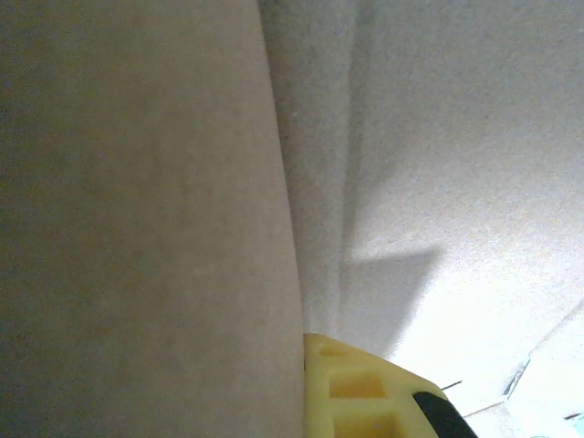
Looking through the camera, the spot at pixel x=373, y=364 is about 0.074 m away.
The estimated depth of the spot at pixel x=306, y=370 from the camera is 0.072 m.
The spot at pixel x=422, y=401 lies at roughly 0.060 m from the camera.
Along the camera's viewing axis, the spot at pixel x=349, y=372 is 0.071 m out.
